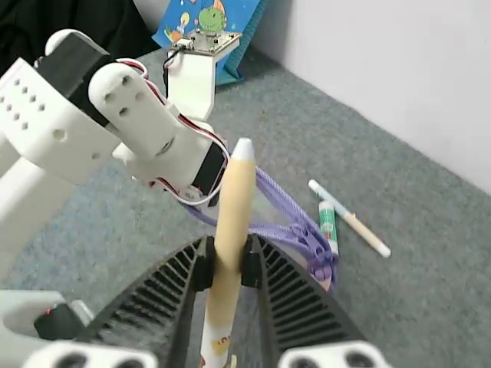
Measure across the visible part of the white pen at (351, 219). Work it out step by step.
Actual size ≈ 14.2 cm
Edges: (310, 180), (389, 255)
Apparent size = √((389 − 310)² + (255 − 180)²) = 109 px
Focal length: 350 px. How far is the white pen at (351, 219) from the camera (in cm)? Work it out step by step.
Distance = focal length × actual size / apparent size = 350 × 14.2 / 109 = 45.6 cm
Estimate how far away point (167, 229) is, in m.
0.441
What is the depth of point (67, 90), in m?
0.156
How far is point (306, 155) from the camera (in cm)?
52.8
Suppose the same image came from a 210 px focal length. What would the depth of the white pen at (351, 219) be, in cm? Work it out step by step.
Distance = focal length × actual size / apparent size = 210 × 14.2 / 109 = 27.4 cm
